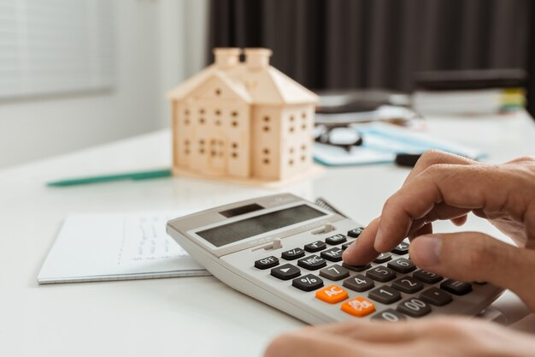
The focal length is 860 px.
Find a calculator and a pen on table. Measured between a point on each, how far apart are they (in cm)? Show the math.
Calculator: pixel (315, 265), depth ≈ 50.9 cm
Pen on table: pixel (113, 177), depth ≈ 78.7 cm
Difference across the image ≈ 17.7 cm
Depth difference = 78.7 - 50.9 = 27.8 cm
Straight-line distance = sqrt(difference across the image^2 + depth difference^2) = sqrt(17.7^2 + 27.8^2) = 33.0 cm
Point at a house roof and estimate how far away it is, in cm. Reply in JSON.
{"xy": [250, 85], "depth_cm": 76.8}
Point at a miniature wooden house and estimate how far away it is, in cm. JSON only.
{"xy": [242, 120], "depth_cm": 75.3}
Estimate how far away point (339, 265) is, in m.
0.512
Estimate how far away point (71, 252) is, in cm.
57.6
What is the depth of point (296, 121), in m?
0.771
